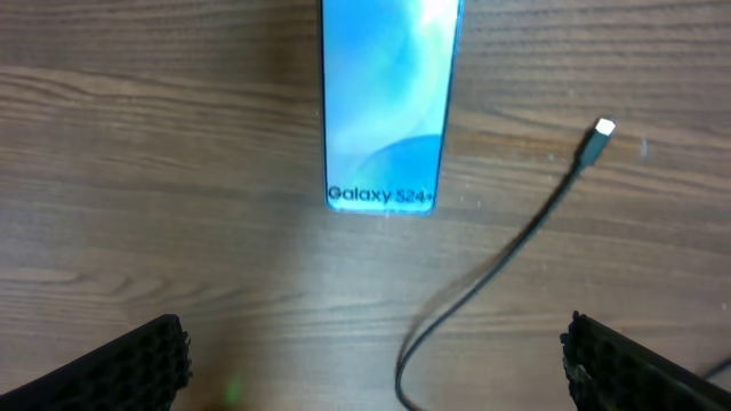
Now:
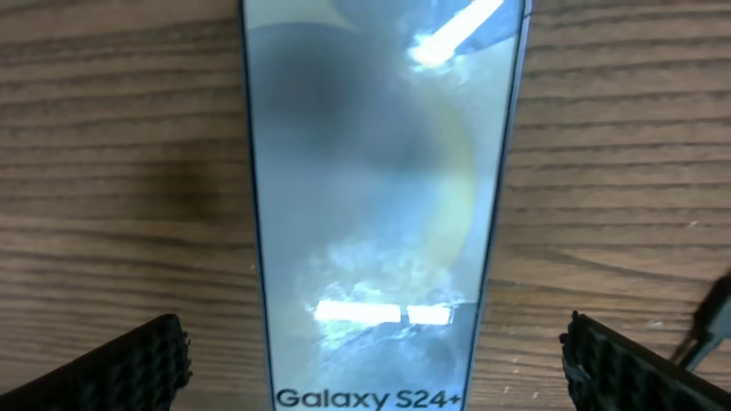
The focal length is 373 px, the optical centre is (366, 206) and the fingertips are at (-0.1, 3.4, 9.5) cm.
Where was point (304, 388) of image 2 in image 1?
[344, 186]
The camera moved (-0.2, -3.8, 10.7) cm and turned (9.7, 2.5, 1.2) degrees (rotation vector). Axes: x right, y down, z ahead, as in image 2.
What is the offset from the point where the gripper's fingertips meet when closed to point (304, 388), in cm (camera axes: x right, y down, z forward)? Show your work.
Same point in image 1: (344, 186)
Lens distortion: small
Without the rotation = (344, 186) rotated by (-9.7, -2.5, -1.2) degrees = (328, 250)
Parallax in y = 250 - 388 = -138 px
Pixels from centre = 250 - 206 = 44 px
Depth = (focal length × move down - pixels from centre × move ahead) / parallax = (373 × (-3.8) - 44 × 10.7) / (-138) = (-1417.4 - 470.8) / (-138) = -1888.2 / (-138) = 13.7 cm
Right of the camera = (x - centre x) × depth / focal length = (304 - 366) × 13.7 / 373 = -2.3 cm
Down from the camera = (y - centre y) × depth / focal length = (388 - 206) × 13.7 / 373 = 6.7 cm
Offset = (right, down, depth) - fingertips = (-2.3, 6.7, 13.7) - (-0.1, 3.4, 9.5) = (-2.2, 3.3, 4.2) cm
Between the fingers? no
